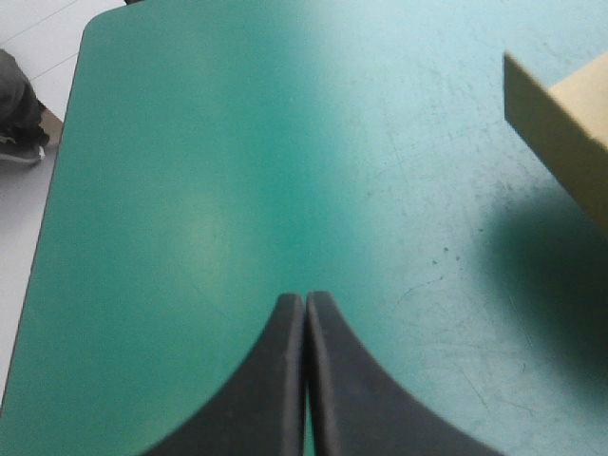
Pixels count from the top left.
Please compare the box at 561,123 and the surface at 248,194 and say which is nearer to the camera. Going with the box at 561,123.
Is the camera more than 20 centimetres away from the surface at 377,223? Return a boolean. true
